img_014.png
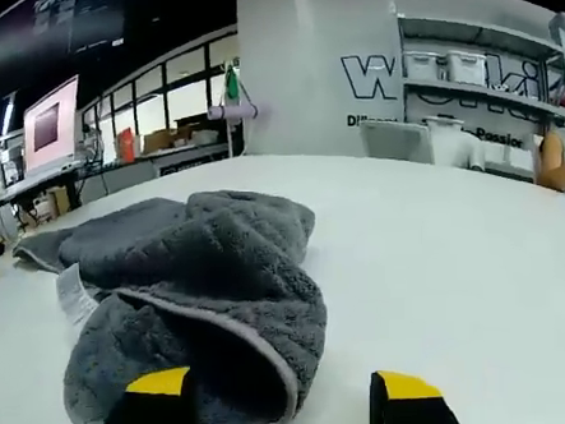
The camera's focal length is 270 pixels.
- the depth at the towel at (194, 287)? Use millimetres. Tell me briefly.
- 150 millimetres.
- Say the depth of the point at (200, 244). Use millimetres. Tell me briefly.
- Estimated at 152 millimetres.
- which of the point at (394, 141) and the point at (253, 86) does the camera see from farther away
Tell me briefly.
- Looks like the point at (253, 86).
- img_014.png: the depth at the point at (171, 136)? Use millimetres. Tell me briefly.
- It's about 2765 millimetres away.
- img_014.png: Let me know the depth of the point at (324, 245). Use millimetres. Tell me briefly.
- About 287 millimetres.
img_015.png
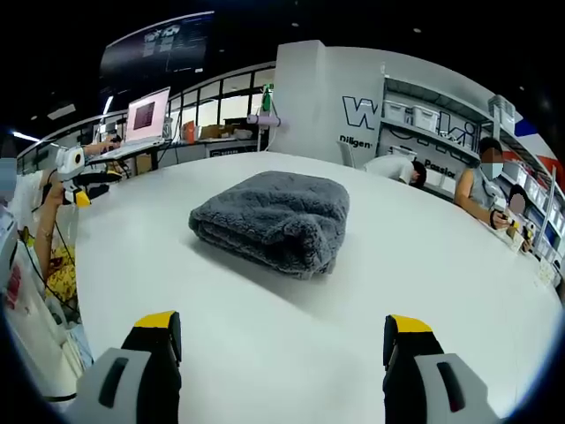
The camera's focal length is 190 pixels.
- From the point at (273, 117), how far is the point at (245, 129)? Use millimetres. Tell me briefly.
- Best guess: 603 millimetres.
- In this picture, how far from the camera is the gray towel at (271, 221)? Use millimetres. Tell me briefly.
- 191 millimetres or so.
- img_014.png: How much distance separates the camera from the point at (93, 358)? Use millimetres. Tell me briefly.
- It's roughly 119 millimetres from the lens.
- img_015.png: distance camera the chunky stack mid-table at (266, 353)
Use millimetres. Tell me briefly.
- Roughly 124 millimetres.
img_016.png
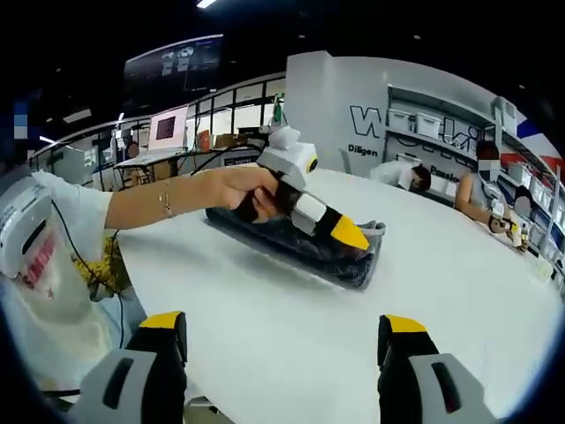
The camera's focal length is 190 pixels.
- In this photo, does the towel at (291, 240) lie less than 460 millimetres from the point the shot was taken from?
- Yep.
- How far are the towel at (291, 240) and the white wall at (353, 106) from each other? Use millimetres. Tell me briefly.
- About 2860 millimetres, straight-line.
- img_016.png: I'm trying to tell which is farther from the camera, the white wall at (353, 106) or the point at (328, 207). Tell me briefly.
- Farther: the white wall at (353, 106)
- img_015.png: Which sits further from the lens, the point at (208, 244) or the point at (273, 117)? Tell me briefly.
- Farther: the point at (273, 117)
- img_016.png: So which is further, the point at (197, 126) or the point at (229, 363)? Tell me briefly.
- The point at (197, 126), I'd say.
